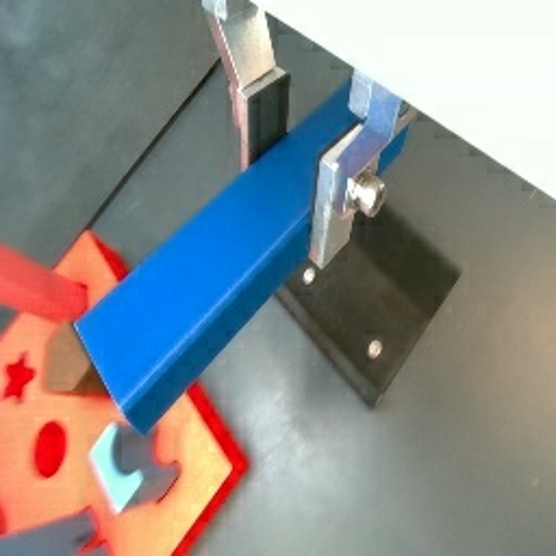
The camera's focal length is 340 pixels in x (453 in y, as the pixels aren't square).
Q: What's the camera-distance offset of the surface at (370, 396) beyond the surface at (174, 378)?
A: The surface at (370, 396) sits 5.0 in further back.
Q: What's the camera-distance offset of the surface at (14, 142) beyond the surface at (107, 504)?
A: The surface at (14, 142) sits 3.3 in further back.
Q: What's the camera-distance offset of the surface at (129, 203) beyond the surface at (452, 383)?
A: The surface at (129, 203) sits 4.7 in further back.
Q: What is the depth value of the surface at (127, 116)?
A: About 15.1 in.
Q: What's the straight distance from the surface at (129, 203) over to the surface at (14, 142)?
A: roughly 4.7 in
